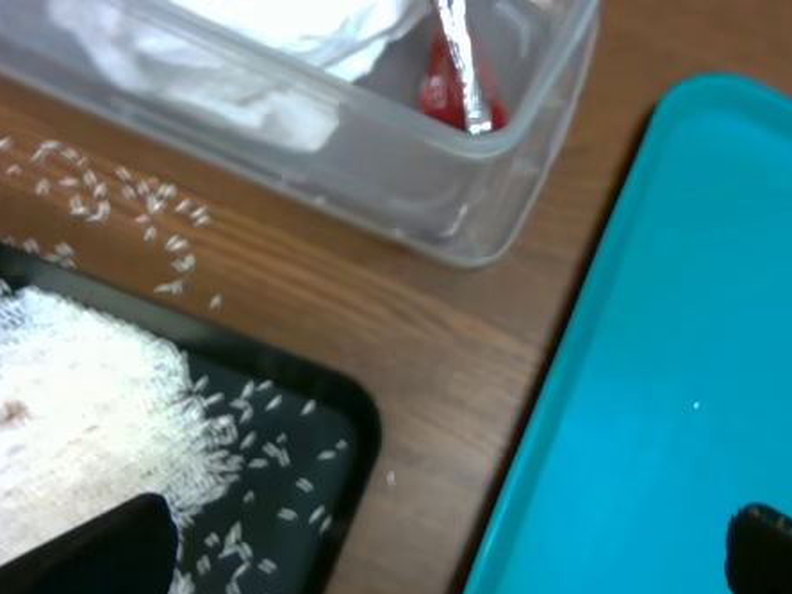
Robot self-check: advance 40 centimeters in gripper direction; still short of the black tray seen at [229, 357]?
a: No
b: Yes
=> a: No
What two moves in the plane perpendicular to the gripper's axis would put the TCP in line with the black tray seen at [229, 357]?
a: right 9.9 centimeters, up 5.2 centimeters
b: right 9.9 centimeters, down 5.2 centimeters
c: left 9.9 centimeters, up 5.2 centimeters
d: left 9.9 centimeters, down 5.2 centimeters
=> d: left 9.9 centimeters, down 5.2 centimeters
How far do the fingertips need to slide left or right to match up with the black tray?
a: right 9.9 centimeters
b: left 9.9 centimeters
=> b: left 9.9 centimeters
